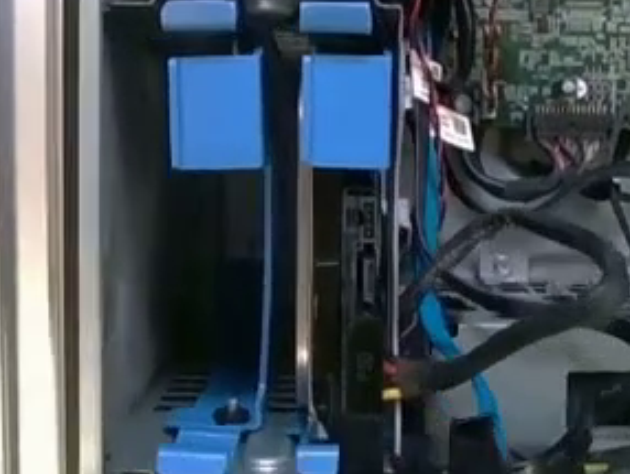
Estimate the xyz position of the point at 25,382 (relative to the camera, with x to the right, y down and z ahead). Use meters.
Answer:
(-0.116, 0.058, 0.357)

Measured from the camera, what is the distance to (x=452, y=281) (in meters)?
0.26

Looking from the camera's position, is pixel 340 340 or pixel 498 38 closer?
pixel 340 340

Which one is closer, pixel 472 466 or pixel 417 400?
pixel 472 466

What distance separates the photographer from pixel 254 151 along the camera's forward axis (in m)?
0.20

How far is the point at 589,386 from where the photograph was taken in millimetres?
270

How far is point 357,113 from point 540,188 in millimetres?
155

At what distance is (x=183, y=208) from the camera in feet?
0.98

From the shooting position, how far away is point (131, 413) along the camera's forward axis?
235 millimetres

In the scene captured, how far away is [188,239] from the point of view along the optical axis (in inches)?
12.20

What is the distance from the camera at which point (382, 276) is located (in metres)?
0.21

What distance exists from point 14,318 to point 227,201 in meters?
0.10

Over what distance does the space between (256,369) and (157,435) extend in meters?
0.07

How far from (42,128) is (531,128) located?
0.19m

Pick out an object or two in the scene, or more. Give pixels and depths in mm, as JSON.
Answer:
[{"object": "disk", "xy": [366, 289], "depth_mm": 213}]

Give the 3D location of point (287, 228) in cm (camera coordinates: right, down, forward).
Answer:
(-0.7, -0.3, 23.9)

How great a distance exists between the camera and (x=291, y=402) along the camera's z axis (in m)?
0.25

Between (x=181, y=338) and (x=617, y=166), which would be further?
(x=617, y=166)
